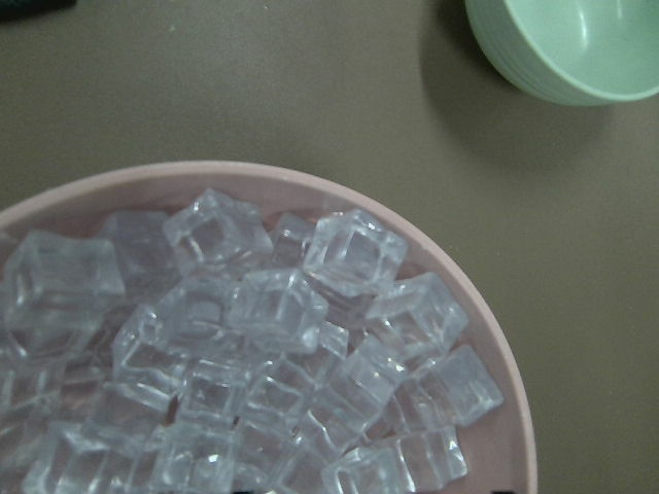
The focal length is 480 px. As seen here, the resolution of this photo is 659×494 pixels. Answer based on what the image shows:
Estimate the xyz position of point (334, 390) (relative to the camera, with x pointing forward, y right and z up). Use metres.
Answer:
(0.174, 0.001, -0.053)

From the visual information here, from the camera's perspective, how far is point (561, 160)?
0.29 m

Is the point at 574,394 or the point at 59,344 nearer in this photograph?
the point at 59,344

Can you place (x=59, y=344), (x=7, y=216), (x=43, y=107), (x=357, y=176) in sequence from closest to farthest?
(x=7, y=216) → (x=59, y=344) → (x=43, y=107) → (x=357, y=176)

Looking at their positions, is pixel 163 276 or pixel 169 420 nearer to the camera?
pixel 163 276

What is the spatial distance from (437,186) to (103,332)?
0.18 m

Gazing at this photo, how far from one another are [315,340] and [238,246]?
4.0 centimetres

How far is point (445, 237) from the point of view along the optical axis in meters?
0.26

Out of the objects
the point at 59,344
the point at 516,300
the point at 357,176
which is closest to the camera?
the point at 59,344

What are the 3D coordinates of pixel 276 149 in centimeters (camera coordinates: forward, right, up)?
(23.3, -2.7, 4.7)

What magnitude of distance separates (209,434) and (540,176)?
228 mm

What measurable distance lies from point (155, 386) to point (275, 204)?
76 millimetres

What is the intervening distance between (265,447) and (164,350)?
5.3 cm

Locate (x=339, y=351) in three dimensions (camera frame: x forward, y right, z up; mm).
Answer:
(171, 3, -38)

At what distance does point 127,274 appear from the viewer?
13.7 cm

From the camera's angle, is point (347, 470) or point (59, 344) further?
point (347, 470)

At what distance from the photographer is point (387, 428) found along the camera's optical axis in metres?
0.18

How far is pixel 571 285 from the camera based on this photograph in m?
0.29

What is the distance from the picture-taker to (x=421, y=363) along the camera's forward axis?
0.17 m

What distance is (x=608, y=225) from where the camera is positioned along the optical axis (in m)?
0.30

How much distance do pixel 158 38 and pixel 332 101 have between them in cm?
8.6

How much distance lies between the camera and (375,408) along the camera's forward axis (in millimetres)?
170

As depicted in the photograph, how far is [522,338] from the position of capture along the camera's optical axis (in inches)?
10.79
